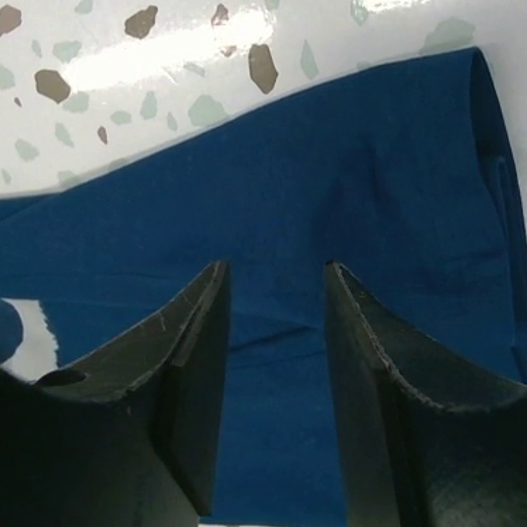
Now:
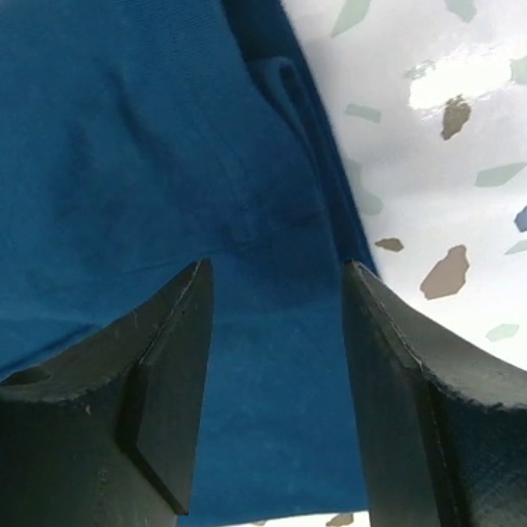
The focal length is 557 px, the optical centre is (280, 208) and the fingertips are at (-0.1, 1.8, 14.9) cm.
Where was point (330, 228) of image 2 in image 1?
[510, 288]
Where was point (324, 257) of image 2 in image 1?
[503, 309]
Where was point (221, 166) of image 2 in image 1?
[434, 225]
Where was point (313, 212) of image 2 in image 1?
[499, 273]
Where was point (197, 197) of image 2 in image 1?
[410, 246]
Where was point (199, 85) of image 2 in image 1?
[434, 167]
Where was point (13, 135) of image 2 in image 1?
[293, 180]
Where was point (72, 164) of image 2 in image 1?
[328, 206]
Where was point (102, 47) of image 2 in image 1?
[369, 132]
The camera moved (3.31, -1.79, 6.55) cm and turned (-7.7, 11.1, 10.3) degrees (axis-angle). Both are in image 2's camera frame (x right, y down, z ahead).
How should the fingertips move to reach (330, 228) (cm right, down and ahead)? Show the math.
Same point in image 1: (510, 288)
Lens distortion: small
Without the rotation = (510, 288) rotated by (7.7, -11.1, -10.3) degrees = (394, 180)
Shift in x = 394 - 330 = 64 px
Pixels from centre = 394 - 280 = 114 px
Depth = (focal length × move right - pixels from centre × move ahead) / shift = (557 × 3.31 - 114 × 6.55) / 64 = (1843.67 - 746.7) / 64 = 1096.97 / 64 = 17.1 cm
Right of the camera = (x - centre x) × depth / focal length = (330 - 280) × 17.1 / 557 = 1.5 cm
Down from the camera = (y - centre y) × depth / focal length = (228 - 208) × 17.1 / 557 = 0.6 cm
Offset = (right, down, depth) - fingertips = (1.5, 0.6, 17.1) - (-0.1, 1.8, 14.9) = (1.6, -1.2, 2.2) cm
Between the fingers? no
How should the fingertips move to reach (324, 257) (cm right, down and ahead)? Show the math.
Same point in image 1: (503, 309)
Lens distortion: small
Without the rotation = (503, 309) rotated by (7.7, -11.1, -10.3) degrees = (391, 200)
Shift in x = 391 - 324 = 67 px
Pixels from centre = 391 - 280 = 111 px
Depth = (focal length × move right - pixels from centre × move ahead) / shift = (557 × 3.31 - 111 × 6.55) / 67 = (1843.67 - 727.05) / 67 = 1116.62 / 67 = 16.7 cm
Right of the camera = (x - centre x) × depth / focal length = (324 - 280) × 16.7 / 557 = 1.3 cm
Down from the camera = (y - centre y) × depth / focal length = (257 - 208) × 16.7 / 557 = 1.5 cm
Offset = (right, down, depth) - fingertips = (1.3, 1.5, 16.7) - (-0.1, 1.8, 14.9) = (1.4, -0.3, 1.8) cm
Between the fingers? maybe
